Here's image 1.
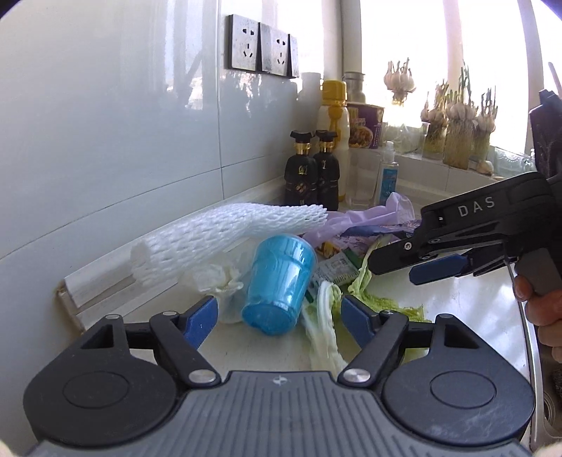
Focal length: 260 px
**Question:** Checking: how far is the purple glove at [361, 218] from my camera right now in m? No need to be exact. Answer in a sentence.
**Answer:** Seen from the camera, the purple glove at [361, 218] lies at a depth of 0.34m.

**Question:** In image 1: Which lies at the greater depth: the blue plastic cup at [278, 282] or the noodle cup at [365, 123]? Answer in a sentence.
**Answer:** Of the blue plastic cup at [278, 282] and the noodle cup at [365, 123], the one with the larger depth is the noodle cup.

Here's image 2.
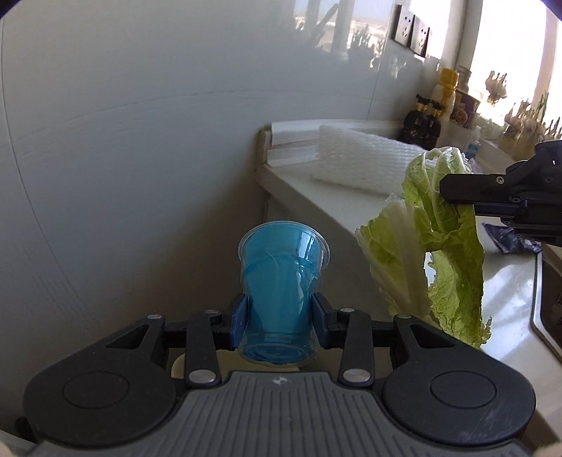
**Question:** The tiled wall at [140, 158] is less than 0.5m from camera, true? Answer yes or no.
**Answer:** yes

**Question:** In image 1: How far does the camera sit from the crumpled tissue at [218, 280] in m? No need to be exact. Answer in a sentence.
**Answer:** Measured from the camera, the crumpled tissue at [218, 280] is 0.23m away.

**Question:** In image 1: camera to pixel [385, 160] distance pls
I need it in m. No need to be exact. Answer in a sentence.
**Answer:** Seen from the camera, pixel [385, 160] lies at a depth of 0.47m.

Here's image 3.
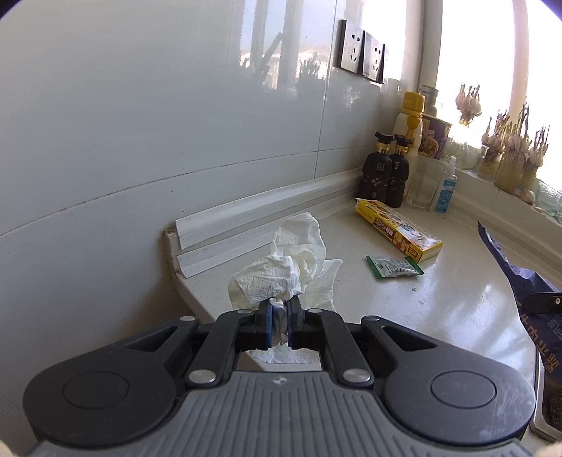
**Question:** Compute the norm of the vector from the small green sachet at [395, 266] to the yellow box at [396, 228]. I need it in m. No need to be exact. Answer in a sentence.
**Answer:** The yellow box at [396, 228] lies at a distance from the small green sachet at [395, 266] of about 0.08m.

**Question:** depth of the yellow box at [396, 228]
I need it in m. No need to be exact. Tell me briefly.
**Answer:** The yellow box at [396, 228] sits 0.37m from the camera.

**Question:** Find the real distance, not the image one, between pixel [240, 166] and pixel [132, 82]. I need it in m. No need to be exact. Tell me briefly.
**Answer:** Pixel [240, 166] and pixel [132, 82] sit about 0.16m from each other.

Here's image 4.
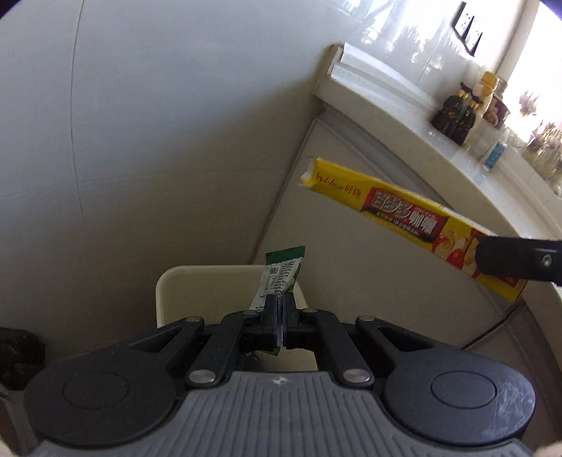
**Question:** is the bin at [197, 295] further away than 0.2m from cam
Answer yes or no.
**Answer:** yes

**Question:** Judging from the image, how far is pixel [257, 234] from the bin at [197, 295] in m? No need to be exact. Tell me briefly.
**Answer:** distance from pixel [257, 234] to the bin at [197, 295] is roughly 0.19m

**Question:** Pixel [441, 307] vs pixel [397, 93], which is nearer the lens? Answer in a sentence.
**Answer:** Comparing pixel [441, 307] and pixel [397, 93], the smaller distance from the camera belongs to pixel [441, 307].

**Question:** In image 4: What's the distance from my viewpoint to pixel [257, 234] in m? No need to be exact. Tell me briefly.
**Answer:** In camera coordinates, pixel [257, 234] has a depth of 0.50m.

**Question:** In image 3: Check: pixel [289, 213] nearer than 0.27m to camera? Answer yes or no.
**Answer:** no

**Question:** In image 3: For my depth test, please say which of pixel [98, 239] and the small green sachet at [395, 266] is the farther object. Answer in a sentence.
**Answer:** Of pixel [98, 239] and the small green sachet at [395, 266], the one sitting further away is the small green sachet at [395, 266].

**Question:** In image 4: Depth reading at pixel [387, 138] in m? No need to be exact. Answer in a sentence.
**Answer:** Seen from the camera, pixel [387, 138] lies at a depth of 0.25m.

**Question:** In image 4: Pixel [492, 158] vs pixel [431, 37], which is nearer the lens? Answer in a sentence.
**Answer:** Of pixel [492, 158] and pixel [431, 37], the one in front from the camera's view is pixel [431, 37].

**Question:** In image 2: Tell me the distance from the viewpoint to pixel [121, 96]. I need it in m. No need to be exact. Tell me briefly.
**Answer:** Looking through the camera, pixel [121, 96] is about 0.20m away.

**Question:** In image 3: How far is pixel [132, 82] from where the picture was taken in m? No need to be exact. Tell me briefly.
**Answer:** Measured from the camera, pixel [132, 82] is 0.17m away.

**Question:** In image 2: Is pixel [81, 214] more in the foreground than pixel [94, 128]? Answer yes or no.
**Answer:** no

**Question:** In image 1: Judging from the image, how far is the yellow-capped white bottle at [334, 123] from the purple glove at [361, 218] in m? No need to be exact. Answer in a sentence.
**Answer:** The distance separating the yellow-capped white bottle at [334, 123] and the purple glove at [361, 218] is roughly 0.21m.

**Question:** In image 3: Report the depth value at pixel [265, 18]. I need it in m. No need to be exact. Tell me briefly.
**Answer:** The depth at pixel [265, 18] is 0.22m.

